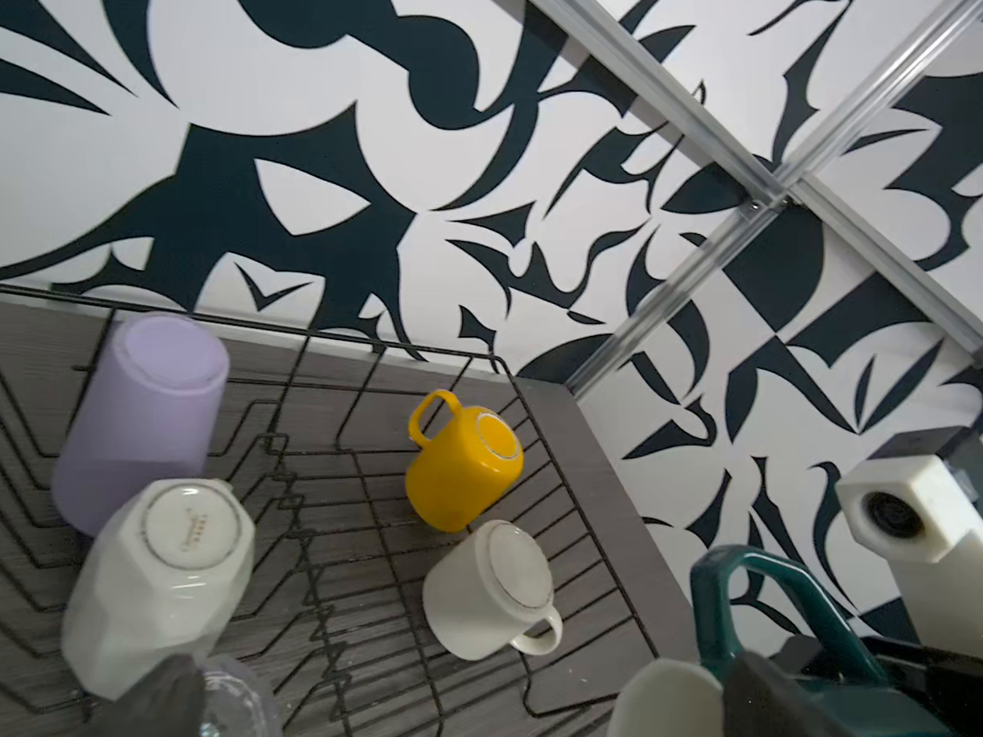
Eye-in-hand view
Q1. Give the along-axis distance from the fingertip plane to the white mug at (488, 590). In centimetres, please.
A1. 24.1 centimetres

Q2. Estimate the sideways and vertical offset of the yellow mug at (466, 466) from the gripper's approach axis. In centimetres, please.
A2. right by 1.4 centimetres, down by 19.6 centimetres

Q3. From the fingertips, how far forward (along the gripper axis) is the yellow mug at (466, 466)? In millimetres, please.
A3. 343 millimetres

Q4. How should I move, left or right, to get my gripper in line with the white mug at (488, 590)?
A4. right

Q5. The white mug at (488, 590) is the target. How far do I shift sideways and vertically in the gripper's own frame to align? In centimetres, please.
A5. right by 2.8 centimetres, down by 23.3 centimetres

